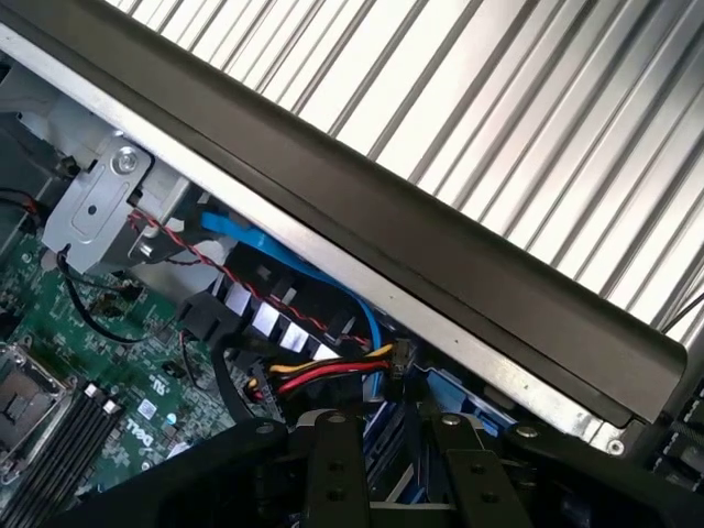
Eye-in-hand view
Input: Estimate depth: the disk at column 388, row 449.
A. 143.8 cm
B. 17.4 cm
C. 71.1 cm
D. 35.2 cm
Output: B
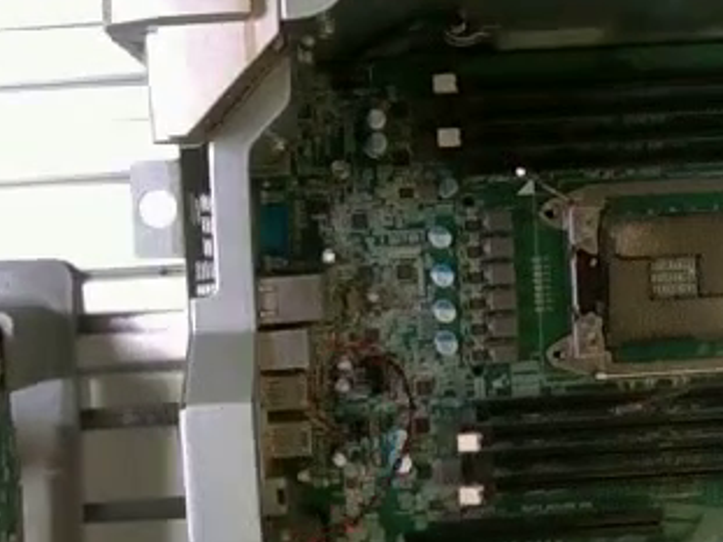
Input: Estimate depth: the motherboard at column 677, row 433.
A. 19.4 cm
B. 5.6 cm
C. 10.4 cm
D. 36.2 cm
Output: D
